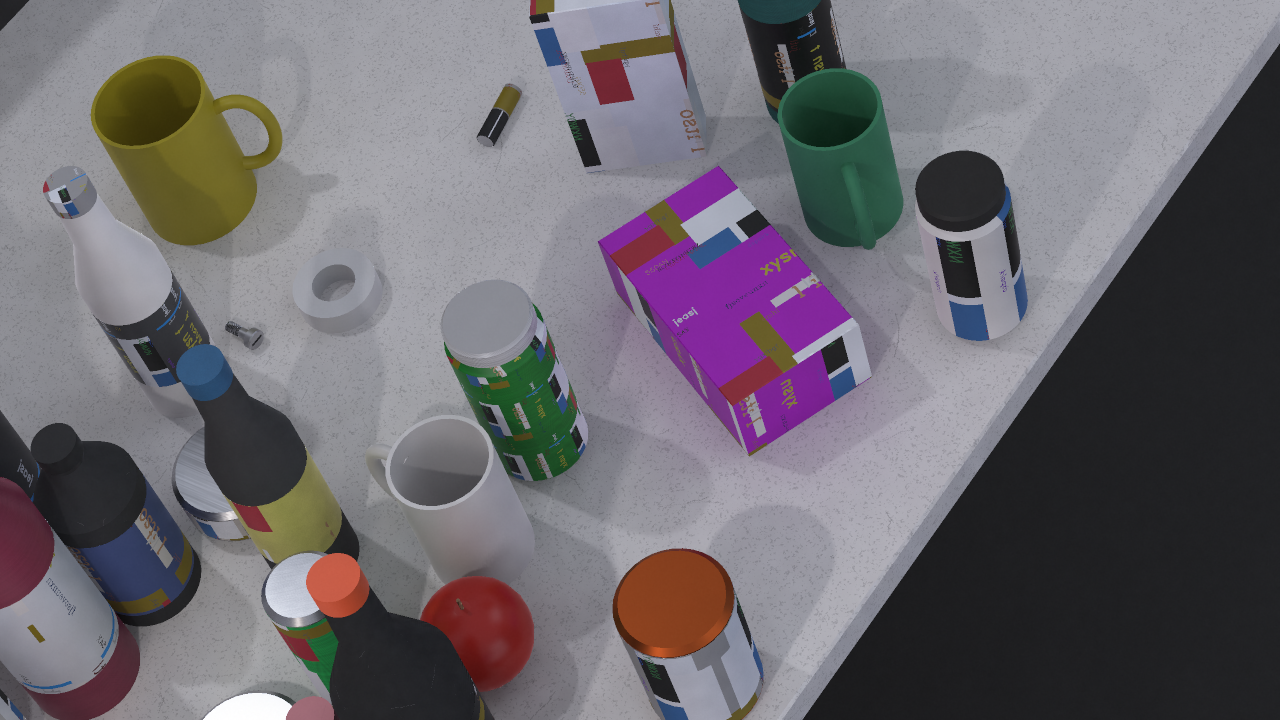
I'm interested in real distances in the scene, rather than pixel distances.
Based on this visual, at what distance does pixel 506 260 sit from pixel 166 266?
9.68 inches

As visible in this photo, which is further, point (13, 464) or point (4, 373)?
point (4, 373)

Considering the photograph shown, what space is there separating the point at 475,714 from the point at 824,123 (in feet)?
1.719

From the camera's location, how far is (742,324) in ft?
5.910

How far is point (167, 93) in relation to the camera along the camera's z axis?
200.8 cm

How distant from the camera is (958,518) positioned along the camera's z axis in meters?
2.690

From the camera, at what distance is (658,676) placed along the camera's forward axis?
5.414 ft

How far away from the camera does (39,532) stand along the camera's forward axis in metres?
1.688

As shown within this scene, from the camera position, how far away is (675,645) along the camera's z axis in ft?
5.325

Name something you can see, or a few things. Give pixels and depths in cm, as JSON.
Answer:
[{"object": "can", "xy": [688, 637], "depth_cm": 162.4}, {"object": "battery", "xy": [499, 115], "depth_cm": 201.4}]

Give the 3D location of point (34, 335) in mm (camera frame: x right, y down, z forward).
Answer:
(-440, -18, 2007)

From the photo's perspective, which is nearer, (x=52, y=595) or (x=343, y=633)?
(x=343, y=633)

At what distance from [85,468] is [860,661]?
107.4 cm

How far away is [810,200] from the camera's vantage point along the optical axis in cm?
186.9

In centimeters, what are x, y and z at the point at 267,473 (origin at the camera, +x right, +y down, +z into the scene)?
(-23.2, 7.1, 171.6)

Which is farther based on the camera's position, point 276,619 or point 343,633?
point 276,619

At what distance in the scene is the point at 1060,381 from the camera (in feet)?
9.032

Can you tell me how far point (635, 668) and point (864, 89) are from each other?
1.426 feet
